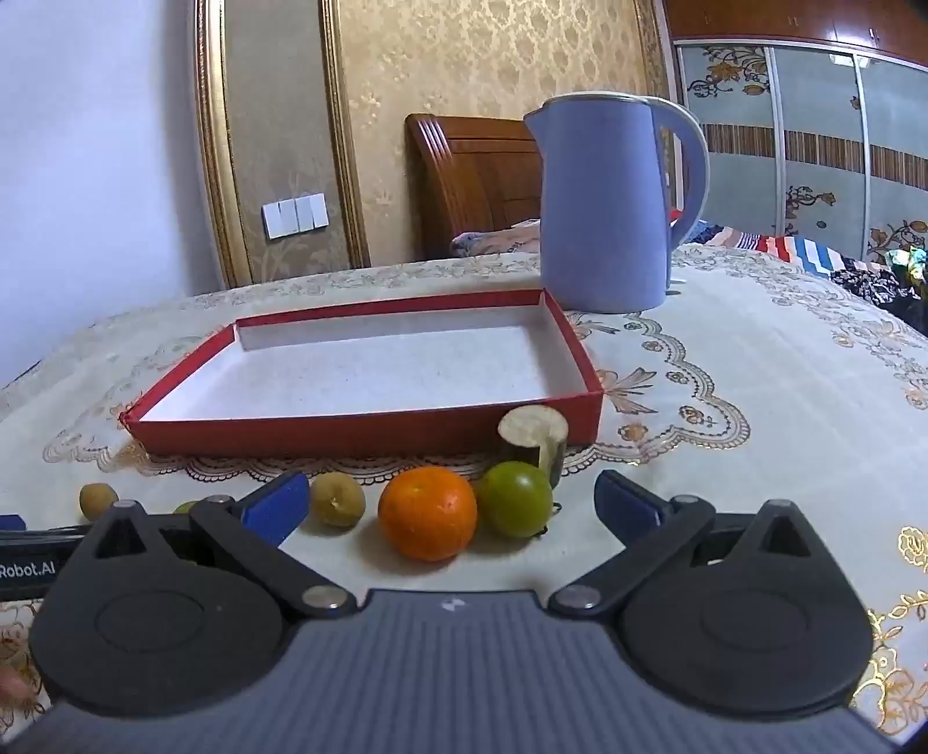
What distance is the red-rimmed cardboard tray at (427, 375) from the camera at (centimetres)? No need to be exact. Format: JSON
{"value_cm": 34}
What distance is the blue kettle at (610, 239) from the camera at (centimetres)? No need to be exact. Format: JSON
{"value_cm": 41}
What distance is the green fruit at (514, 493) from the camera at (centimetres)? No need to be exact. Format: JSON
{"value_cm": 18}
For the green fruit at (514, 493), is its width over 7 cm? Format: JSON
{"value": false}
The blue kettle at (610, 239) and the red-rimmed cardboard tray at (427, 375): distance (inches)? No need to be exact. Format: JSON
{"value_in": 9}
